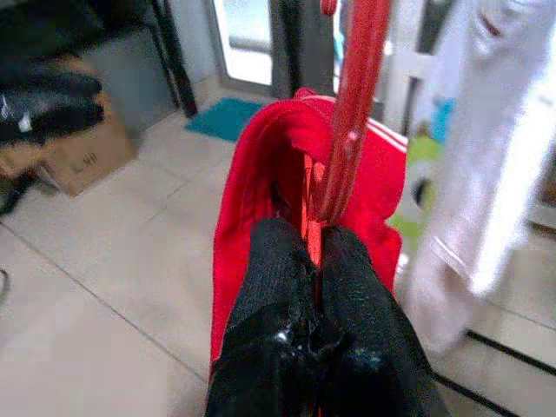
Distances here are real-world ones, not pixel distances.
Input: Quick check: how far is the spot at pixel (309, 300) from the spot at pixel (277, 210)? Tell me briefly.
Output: Just about 0.078 meters.
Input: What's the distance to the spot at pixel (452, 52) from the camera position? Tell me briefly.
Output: Roughly 0.470 meters.
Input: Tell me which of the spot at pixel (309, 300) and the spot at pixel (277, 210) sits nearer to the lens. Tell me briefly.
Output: It's the spot at pixel (309, 300).
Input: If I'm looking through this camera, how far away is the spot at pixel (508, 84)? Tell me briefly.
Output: Looks like 0.378 meters.
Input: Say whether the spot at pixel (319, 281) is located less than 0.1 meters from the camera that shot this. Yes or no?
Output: Yes.
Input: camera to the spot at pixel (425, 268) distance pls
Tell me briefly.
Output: 0.588 meters.
